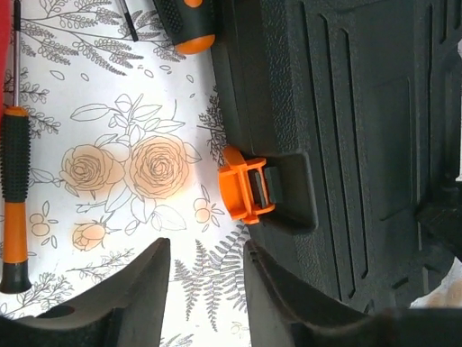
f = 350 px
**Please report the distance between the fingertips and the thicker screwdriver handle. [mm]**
113 mm

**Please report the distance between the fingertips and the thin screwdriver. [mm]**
100 mm

